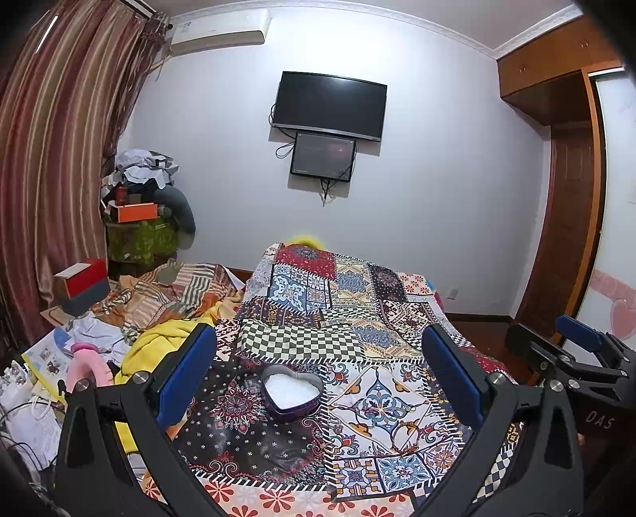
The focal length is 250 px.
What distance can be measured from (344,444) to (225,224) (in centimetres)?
167.6

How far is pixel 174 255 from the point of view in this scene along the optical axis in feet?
5.587

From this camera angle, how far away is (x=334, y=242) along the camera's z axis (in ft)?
5.682

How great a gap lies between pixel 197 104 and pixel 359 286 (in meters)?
1.757

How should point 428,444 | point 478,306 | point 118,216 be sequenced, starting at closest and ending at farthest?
point 428,444 < point 118,216 < point 478,306

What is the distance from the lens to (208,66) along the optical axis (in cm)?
134.7

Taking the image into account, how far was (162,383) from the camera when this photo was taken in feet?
0.210

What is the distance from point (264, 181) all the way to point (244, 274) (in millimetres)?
769

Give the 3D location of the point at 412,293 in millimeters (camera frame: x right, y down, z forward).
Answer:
(379, 150, 939)

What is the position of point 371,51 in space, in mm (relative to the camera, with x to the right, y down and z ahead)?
(391, -1526, 1313)

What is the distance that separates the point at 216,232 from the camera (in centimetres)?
171.3

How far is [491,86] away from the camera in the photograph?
1320mm

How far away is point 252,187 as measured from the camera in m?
1.622

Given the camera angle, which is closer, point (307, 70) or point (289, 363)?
point (289, 363)

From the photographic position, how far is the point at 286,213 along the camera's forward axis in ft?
5.499

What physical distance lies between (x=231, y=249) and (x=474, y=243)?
1930mm

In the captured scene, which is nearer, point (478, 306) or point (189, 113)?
point (189, 113)

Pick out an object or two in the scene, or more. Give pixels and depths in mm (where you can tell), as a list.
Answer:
- purple heart-shaped tin (292, 392): 344 mm
- thin brownish bangle (408, 438)
- yellow blanket (159, 346): 435 mm
- patchwork bedspread (358, 302): 826 mm
